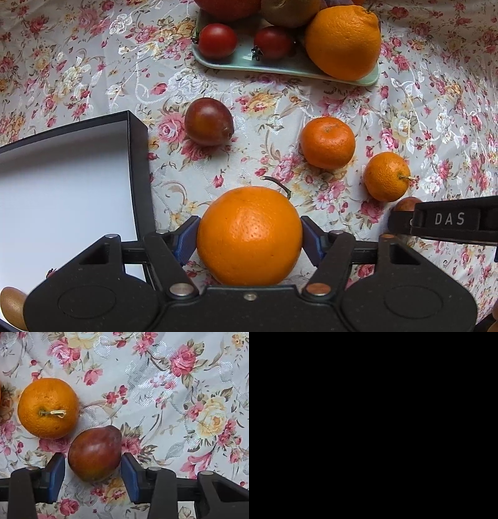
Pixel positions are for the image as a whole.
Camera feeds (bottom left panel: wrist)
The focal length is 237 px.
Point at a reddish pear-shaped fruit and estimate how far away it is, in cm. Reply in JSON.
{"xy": [95, 452], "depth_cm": 14.9}
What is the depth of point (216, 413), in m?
0.163
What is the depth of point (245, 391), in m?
0.159
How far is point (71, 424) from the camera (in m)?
0.153
